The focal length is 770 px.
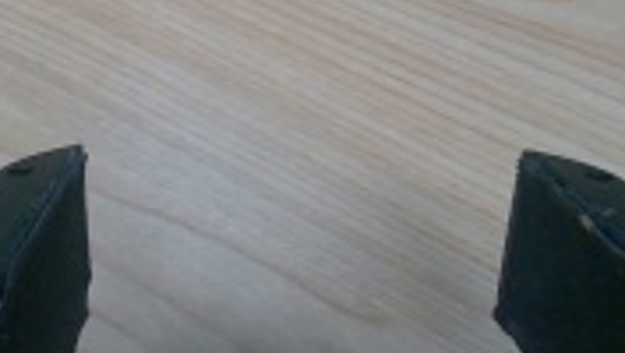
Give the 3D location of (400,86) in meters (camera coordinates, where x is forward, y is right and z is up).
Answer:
(0.163, 0.018, 0.019)

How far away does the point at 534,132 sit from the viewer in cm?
16.1

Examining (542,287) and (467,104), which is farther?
(467,104)

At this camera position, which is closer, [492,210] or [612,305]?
[612,305]

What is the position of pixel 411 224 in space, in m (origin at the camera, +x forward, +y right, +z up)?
(0.146, 0.018, -0.009)

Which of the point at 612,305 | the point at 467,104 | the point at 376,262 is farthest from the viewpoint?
the point at 467,104

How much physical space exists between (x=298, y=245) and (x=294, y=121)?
0.090 ft

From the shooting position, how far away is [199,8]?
0.550ft

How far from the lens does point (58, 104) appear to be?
0.150 metres

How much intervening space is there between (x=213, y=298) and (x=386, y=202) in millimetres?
38

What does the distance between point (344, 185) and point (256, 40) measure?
1.54 inches

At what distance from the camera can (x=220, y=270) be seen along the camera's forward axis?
0.136 meters

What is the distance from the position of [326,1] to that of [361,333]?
3.05 inches

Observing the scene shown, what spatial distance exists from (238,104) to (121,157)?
0.026 metres

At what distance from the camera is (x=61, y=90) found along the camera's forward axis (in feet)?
0.497

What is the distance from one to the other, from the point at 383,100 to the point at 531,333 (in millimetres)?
74

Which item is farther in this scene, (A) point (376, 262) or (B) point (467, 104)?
(B) point (467, 104)

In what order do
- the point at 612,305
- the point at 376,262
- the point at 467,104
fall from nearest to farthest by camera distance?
the point at 612,305
the point at 376,262
the point at 467,104

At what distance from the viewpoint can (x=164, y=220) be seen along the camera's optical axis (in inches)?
5.48

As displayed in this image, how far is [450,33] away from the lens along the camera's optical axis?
173 mm

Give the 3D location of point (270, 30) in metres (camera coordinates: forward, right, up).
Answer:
(0.167, -0.010, 0.032)

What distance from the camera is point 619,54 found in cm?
17.6

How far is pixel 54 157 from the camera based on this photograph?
92mm
